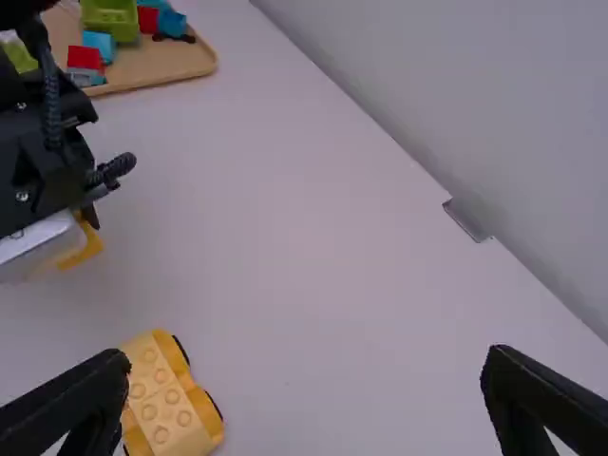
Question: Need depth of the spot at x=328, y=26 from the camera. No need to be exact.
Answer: 57 centimetres

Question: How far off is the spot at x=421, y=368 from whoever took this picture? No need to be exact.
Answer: 33 centimetres

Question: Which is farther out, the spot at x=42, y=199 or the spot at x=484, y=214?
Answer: the spot at x=484, y=214

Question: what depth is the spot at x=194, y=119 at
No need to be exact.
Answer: 45 centimetres

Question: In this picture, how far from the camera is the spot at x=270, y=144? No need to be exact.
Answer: 46 centimetres

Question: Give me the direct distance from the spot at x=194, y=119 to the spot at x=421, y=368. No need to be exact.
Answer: 37 centimetres

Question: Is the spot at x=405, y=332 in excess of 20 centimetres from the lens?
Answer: yes

